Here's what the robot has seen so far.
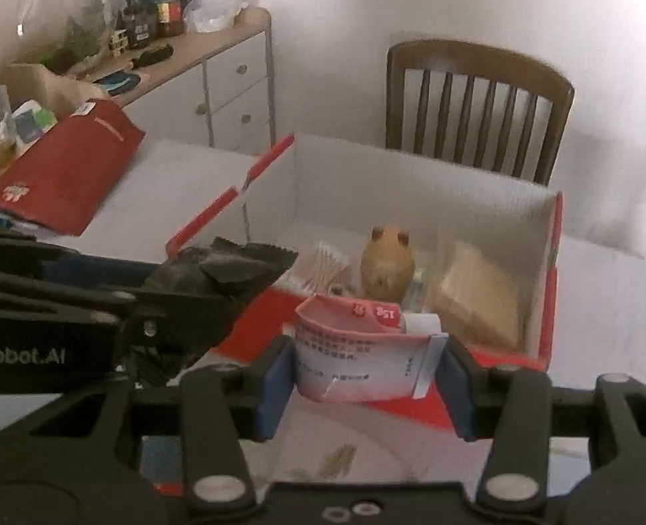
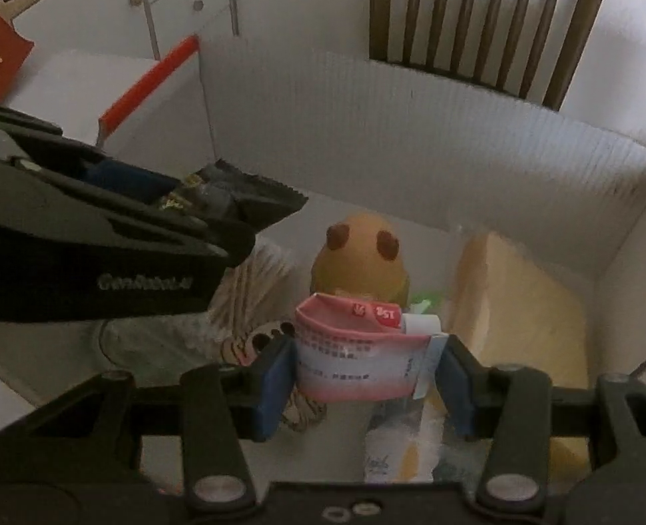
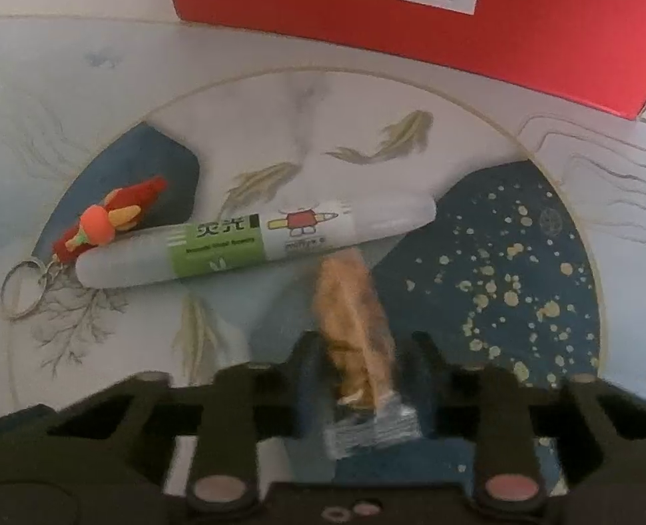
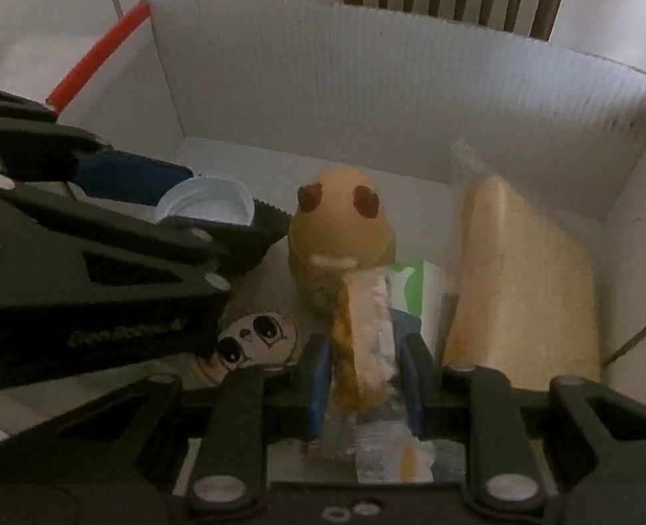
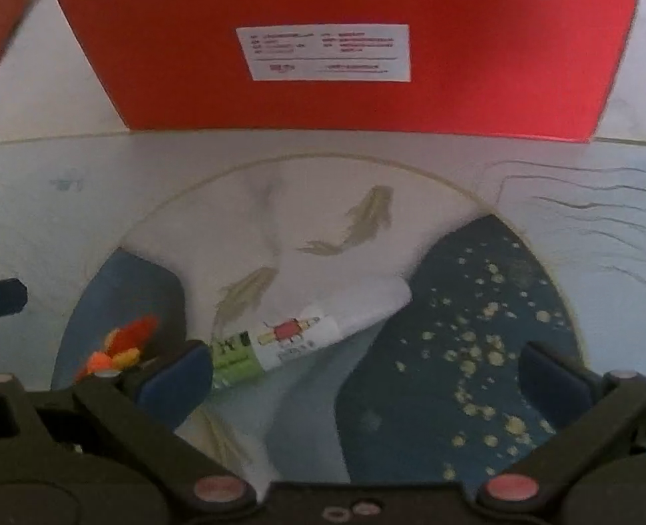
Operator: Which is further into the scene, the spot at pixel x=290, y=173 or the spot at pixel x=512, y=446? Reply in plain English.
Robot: Looking at the spot at pixel x=290, y=173 and the spot at pixel x=512, y=446, the one further back is the spot at pixel x=290, y=173.
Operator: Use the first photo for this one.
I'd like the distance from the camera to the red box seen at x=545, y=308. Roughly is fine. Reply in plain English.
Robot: Along the camera's viewing axis, the red box seen at x=545, y=308 is 31 centimetres out.
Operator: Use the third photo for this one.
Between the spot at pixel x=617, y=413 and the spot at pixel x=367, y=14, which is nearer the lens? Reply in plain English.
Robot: Of the two, the spot at pixel x=367, y=14 and the spot at pixel x=617, y=413, the one nearest the camera is the spot at pixel x=617, y=413.
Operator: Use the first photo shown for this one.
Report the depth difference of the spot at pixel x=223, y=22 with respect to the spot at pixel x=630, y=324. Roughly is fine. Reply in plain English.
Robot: The depth of the spot at pixel x=223, y=22 exceeds that of the spot at pixel x=630, y=324 by 71 centimetres.
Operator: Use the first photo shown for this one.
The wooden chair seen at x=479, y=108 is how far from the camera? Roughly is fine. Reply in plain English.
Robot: The wooden chair seen at x=479, y=108 sits 112 centimetres from the camera.
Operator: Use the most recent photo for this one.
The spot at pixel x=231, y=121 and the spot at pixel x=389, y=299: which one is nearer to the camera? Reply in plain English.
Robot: For the spot at pixel x=231, y=121 versus the spot at pixel x=389, y=299, closer to the camera is the spot at pixel x=389, y=299.
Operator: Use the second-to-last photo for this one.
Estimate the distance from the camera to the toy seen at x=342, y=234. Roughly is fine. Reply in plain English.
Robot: The range from the camera to the toy seen at x=342, y=234 is 19 centimetres.
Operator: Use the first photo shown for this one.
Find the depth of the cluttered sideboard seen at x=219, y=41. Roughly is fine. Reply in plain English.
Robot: The picture puts the cluttered sideboard seen at x=219, y=41 at a depth of 106 centimetres.
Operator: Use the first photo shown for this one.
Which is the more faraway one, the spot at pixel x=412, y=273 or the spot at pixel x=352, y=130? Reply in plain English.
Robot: Of the spot at pixel x=412, y=273 and the spot at pixel x=352, y=130, the more remote from the camera is the spot at pixel x=352, y=130.
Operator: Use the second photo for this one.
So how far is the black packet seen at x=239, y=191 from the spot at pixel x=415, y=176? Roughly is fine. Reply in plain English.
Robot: The distance of the black packet seen at x=239, y=191 from the spot at pixel x=415, y=176 is about 12 centimetres.
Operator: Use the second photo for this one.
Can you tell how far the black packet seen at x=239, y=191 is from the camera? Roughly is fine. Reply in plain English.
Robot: The black packet seen at x=239, y=191 appears at a camera distance of 20 centimetres.
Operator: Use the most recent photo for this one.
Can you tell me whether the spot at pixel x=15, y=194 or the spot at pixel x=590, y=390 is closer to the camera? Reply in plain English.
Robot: Between the spot at pixel x=590, y=390 and the spot at pixel x=15, y=194, the nearer to the camera turns out to be the spot at pixel x=590, y=390.
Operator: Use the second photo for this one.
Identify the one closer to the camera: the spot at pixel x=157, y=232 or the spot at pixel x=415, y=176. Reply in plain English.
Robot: Of the spot at pixel x=157, y=232 and the spot at pixel x=415, y=176, the shallower in depth is the spot at pixel x=157, y=232.
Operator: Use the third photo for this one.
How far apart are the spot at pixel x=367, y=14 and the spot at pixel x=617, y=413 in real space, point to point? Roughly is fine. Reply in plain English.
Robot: The distance of the spot at pixel x=367, y=14 from the spot at pixel x=617, y=413 is about 22 centimetres.
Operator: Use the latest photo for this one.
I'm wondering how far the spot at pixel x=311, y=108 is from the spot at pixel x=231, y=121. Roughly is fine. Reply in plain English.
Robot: A string stretched from the spot at pixel x=231, y=121 to the spot at pixel x=311, y=108 would measure 5 centimetres.
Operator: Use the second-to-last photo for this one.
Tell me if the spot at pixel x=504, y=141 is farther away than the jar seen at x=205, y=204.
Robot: Yes.
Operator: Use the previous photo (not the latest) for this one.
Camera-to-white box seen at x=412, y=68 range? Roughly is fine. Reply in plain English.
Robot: The white box seen at x=412, y=68 is at a depth of 22 centimetres.
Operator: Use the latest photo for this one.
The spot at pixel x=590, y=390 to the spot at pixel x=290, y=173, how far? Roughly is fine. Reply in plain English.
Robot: distance from the spot at pixel x=590, y=390 to the spot at pixel x=290, y=173 is roughly 19 centimetres
